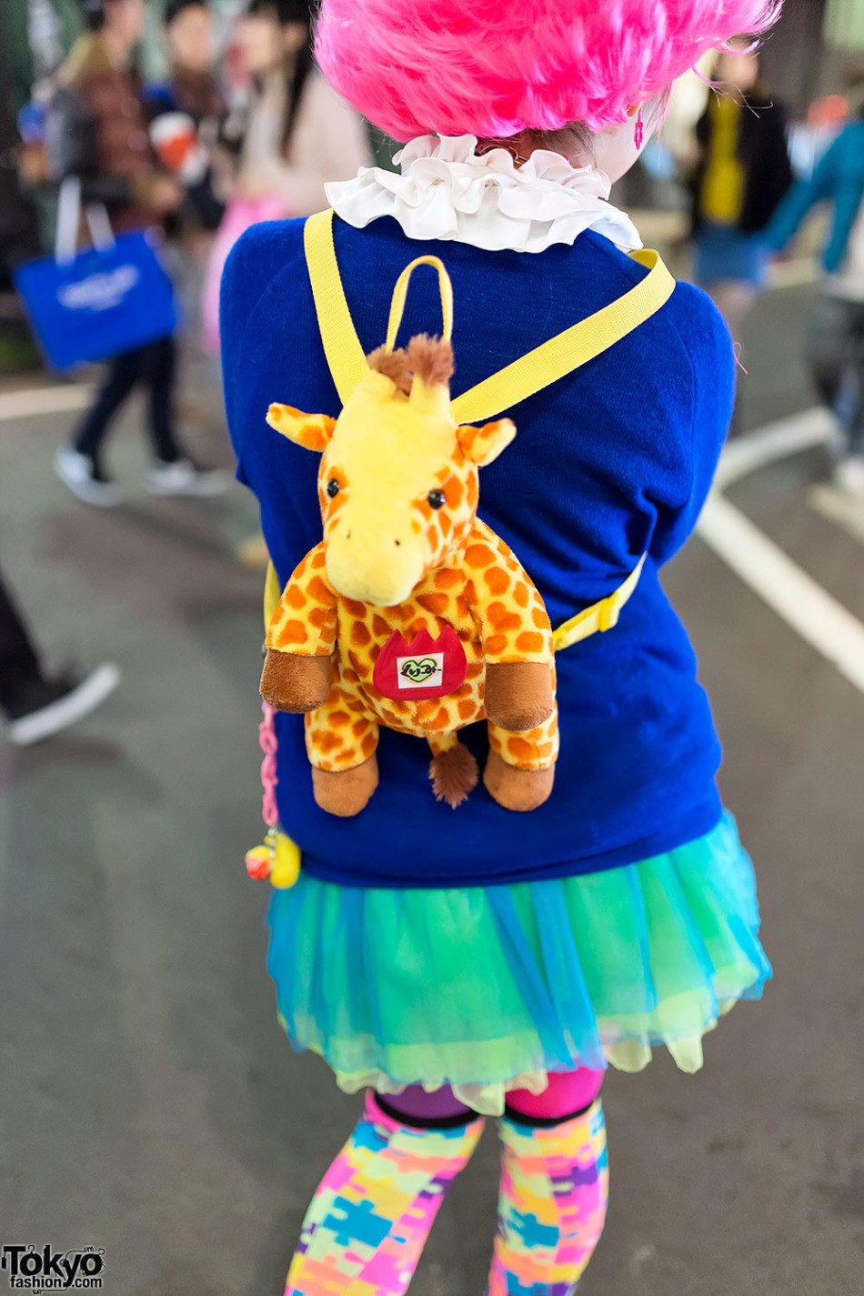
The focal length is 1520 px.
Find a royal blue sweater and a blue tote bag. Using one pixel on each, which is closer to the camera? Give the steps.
Royal blue sweater: pixel (543, 508), depth ≈ 128.3 cm
Blue tote bag: pixel (96, 290), depth ≈ 339.4 cm
Comparison: 128.3 < 339.4
Closer: royal blue sweater
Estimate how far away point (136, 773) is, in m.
2.667
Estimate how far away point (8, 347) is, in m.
5.251
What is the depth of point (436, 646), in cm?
123.6
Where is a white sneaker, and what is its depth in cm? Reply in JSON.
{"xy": [185, 479], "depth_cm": 401.1}
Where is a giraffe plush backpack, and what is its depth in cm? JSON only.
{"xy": [423, 560], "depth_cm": 116.9}
